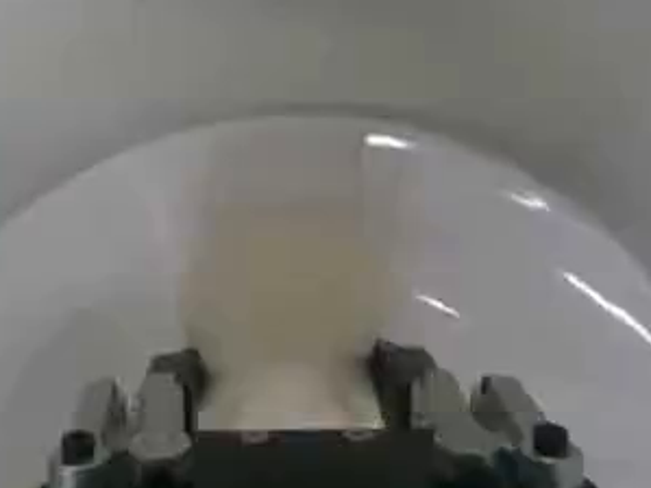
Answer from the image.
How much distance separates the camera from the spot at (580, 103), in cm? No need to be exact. 28 cm or so.
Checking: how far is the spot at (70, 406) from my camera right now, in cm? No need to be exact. It's roughly 24 cm from the lens.
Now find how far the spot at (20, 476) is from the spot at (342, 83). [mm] Best guess: 179 mm.
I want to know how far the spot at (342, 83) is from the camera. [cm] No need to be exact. About 27 cm from the camera.
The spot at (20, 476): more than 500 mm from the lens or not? No.
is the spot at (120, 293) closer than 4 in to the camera No.
